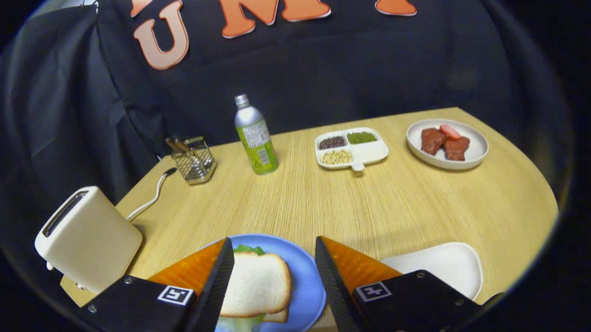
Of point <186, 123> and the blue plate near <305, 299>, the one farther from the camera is point <186, 123>.
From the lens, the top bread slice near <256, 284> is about 7.8 inches away.
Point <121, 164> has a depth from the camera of 29.3 inches.
